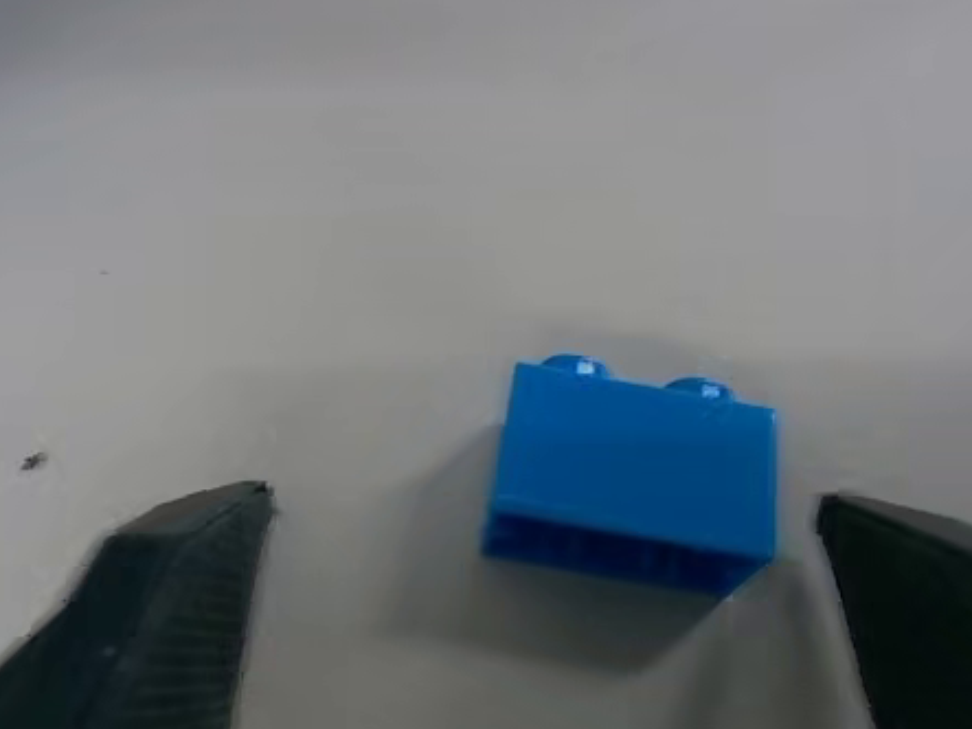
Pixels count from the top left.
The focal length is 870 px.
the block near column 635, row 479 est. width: 3 centimeters
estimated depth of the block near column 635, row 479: 9 centimeters
